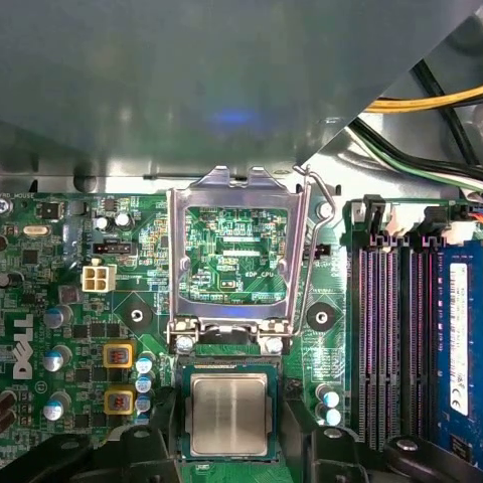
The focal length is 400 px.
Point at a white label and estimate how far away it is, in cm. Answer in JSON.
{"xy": [458, 269], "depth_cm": 14.4}
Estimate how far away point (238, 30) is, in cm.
5.9
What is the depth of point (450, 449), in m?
0.15
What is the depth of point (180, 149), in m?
0.13
